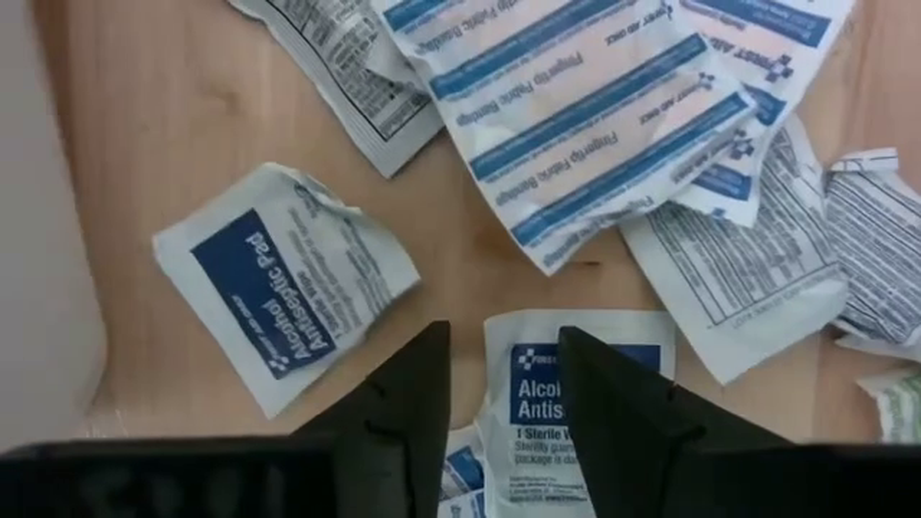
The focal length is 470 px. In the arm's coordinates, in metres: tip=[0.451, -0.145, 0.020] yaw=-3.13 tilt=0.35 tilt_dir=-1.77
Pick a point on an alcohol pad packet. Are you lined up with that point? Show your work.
Alcohol pad packet: at (536, 410)
Going straight down, the gripper lands at: (507, 344)
Offset right in the picture ≈ 0.006 m
Offset up in the picture ≈ -0.015 m
Picture right, in the arm's axes = (cos(yaw), sin(yaw)) = (cos(-3.13), sin(-3.13)) = (-1.000, -0.012)
Picture up, in the arm's axes = (-sin(yaw), cos(yaw)) = (0.012, -1.000)
Move = offset right × picture right + offset up × picture up = 0.006 × (-1.000, -0.012) + (-0.015) × (0.012, -1.000) = (-0.006, 0.015) m
Goal = tip + move = (0.451, -0.145) + (-0.006, 0.015) = (0.445, -0.130) m
Distance to move = √((-0.006)² + 0.015²) = 0.016 m
Lined up (within 0.02 m)? 0.016 < 0.02, so yes
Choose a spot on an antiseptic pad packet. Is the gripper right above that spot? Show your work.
Antiseptic pad packet: at (281, 281)
Going straight down, the gripper lands at: (507, 344)
Offset right in the picture ≈ -0.050 m
Offset up in the picture ≈ 0.016 m
Picture right, in the arm's axes = (cos(yaw), sin(yaw)) = (cos(-3.13), sin(-3.13)) = (-1.000, -0.012)
Picture up, in the arm's axes = (-sin(yaw), cos(yaw)) = (0.012, -1.000)
Move = offset right × picture right + offset up × picture up = -0.050 × (-1.000, -0.012) + 0.016 × (0.012, -1.000) = (0.050, -0.015) m
Goal = tip + move = (0.451, -0.145) + (0.050, -0.015) = (0.501, -0.160) m
Distance to move = √(0.050² + (-0.015)²) = 0.052 m
Lined up (within 0.02 m)? 0.052 ≥ 0.02, so no
